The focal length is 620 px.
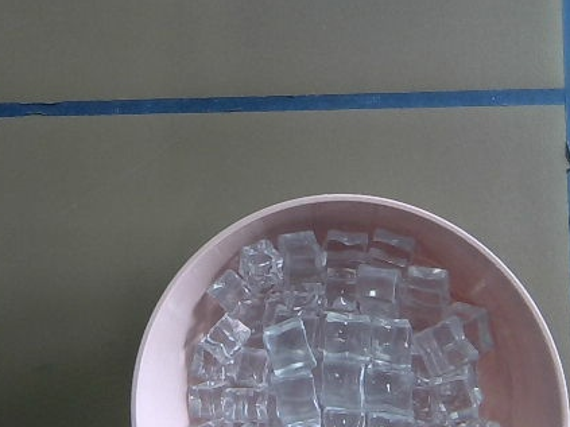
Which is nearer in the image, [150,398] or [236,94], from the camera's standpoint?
[150,398]

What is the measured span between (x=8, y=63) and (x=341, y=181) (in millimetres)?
241

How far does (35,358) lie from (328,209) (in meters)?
0.230

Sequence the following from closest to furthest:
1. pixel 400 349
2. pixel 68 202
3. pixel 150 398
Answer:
1. pixel 150 398
2. pixel 400 349
3. pixel 68 202

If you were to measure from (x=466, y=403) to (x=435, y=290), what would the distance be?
6.1 centimetres

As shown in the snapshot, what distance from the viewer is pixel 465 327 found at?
330mm

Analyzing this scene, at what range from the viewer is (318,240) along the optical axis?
0.343m

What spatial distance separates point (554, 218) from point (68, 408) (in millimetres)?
329

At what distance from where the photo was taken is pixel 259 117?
40.2 cm

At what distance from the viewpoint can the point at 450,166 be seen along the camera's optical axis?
391mm

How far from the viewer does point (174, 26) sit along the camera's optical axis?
41.0 cm

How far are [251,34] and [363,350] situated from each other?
0.698ft

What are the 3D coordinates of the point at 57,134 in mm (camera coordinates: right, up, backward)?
(-154, 54, -414)

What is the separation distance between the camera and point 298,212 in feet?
1.018

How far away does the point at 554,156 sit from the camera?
15.17 inches

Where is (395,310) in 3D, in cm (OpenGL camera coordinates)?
(5.9, -5.2, -33.8)

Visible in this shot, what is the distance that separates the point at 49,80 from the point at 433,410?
12.51 inches

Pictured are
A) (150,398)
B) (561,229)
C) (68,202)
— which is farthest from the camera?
(68,202)

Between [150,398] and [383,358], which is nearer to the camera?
[150,398]

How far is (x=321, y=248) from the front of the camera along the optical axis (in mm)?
343

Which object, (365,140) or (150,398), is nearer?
(150,398)

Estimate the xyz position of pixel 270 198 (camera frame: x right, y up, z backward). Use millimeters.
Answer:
(-10, 10, -400)

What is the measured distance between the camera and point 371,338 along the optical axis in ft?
1.106
